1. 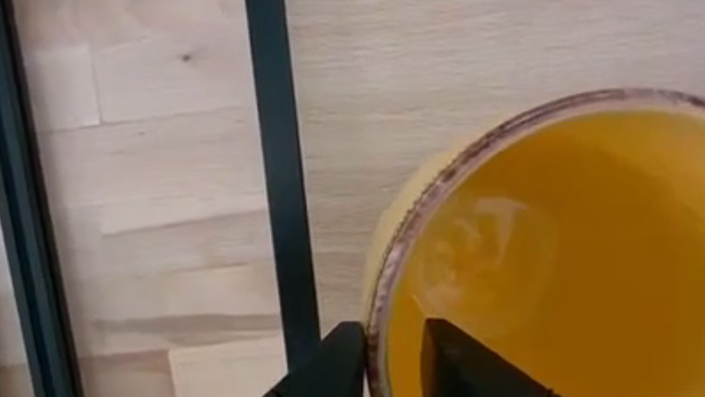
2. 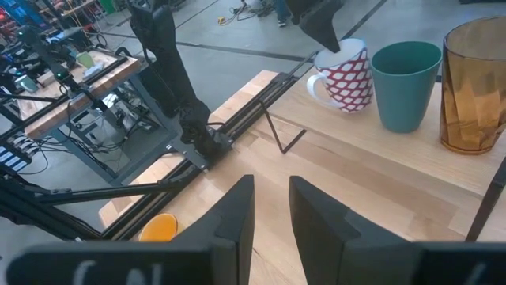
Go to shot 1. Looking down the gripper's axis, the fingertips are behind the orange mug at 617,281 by 0.039 meters.
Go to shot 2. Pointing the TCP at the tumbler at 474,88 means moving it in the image up.
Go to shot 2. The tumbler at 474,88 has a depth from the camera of 0.277 meters.
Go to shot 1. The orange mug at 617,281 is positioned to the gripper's right.
